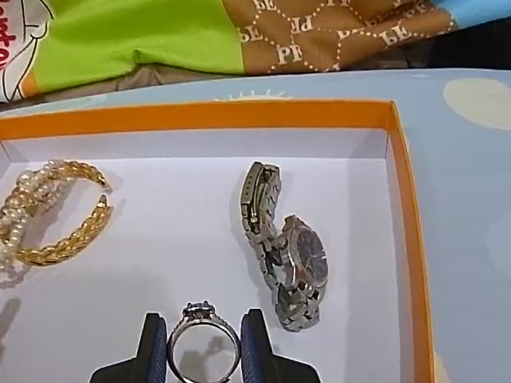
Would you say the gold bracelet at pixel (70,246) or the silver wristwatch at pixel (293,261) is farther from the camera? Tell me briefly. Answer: Looks like the gold bracelet.
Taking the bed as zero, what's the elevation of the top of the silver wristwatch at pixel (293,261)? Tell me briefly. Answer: Its top is 0.017 metres up.
